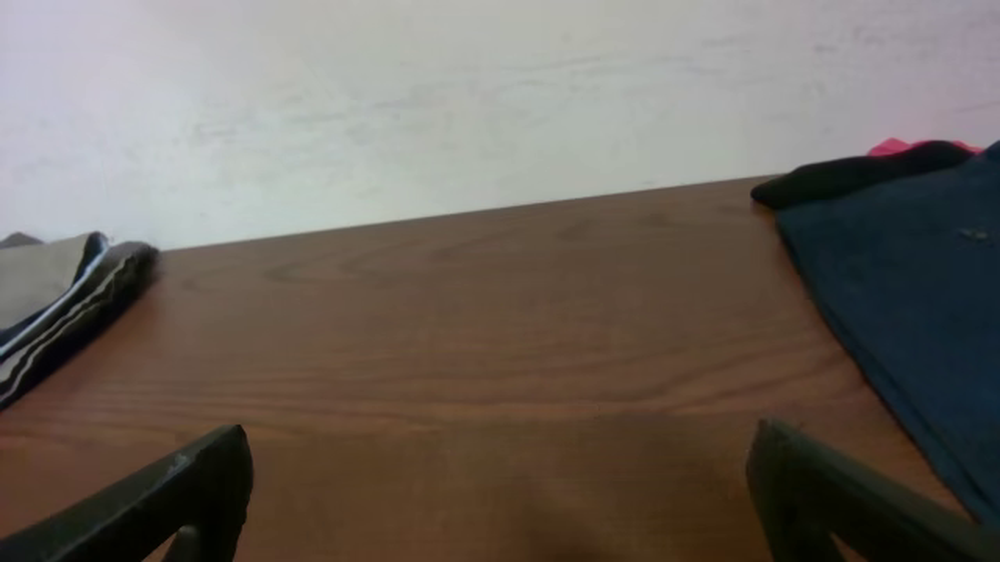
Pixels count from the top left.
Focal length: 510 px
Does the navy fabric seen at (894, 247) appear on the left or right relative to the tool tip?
Right.

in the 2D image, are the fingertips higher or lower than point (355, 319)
Lower.

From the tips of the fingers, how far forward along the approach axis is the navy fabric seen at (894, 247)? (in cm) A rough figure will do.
28 cm.

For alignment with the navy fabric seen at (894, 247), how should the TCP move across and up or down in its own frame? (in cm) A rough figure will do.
Right by 29 cm, then down by 6 cm.

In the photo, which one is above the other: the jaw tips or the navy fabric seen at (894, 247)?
The navy fabric seen at (894, 247).

